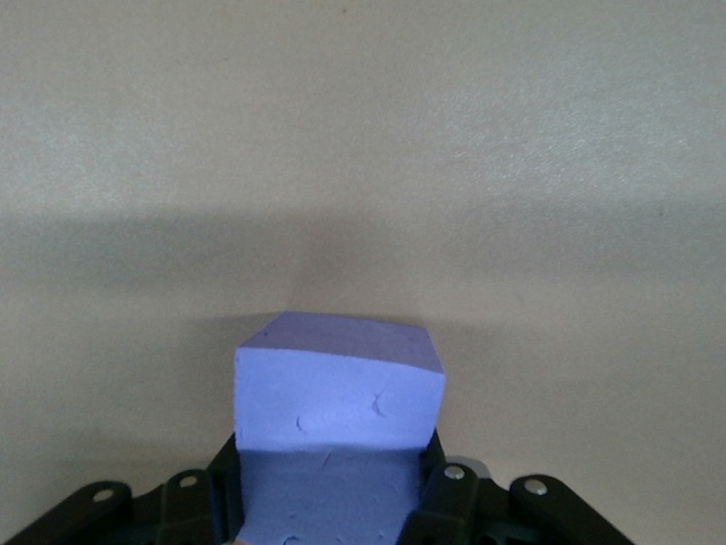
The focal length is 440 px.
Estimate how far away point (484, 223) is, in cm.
17.3
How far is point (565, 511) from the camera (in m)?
0.097
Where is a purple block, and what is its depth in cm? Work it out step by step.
Position in the image: (338, 394)
Opposite edges: (235, 428), (433, 428)
Apparent size = 433 − 235 = 198 px
Actual size ≈ 5.5 cm
Depth = focal length × actual size / apparent size = 440 × 5.5 / 198 = 12.2 cm
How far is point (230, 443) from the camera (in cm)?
13.4
